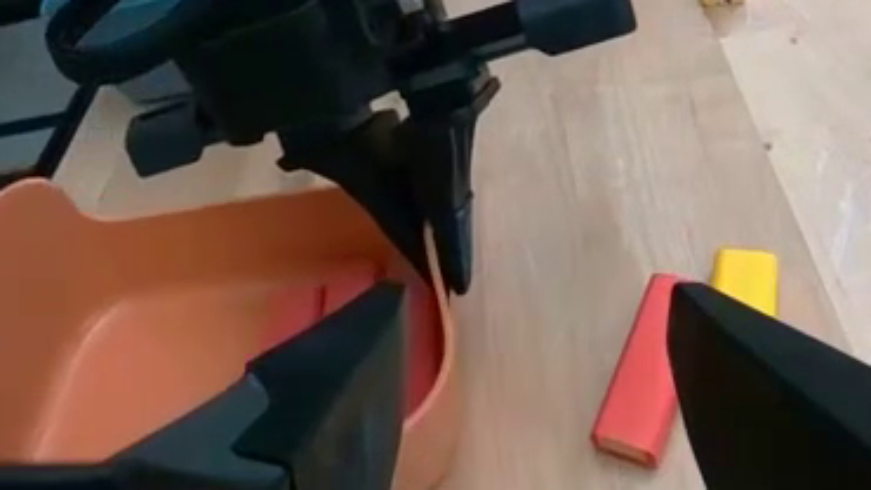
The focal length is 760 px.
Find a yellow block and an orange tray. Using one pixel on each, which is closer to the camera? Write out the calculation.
Yellow block: at (745, 272), depth ≈ 30.4 cm
Orange tray: at (128, 312), depth ≈ 37.1 cm
Compare the depths: 30.4 < 37.1
Answer: yellow block
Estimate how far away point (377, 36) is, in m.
0.20
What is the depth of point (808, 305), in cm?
30.4
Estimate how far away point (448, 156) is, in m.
0.26
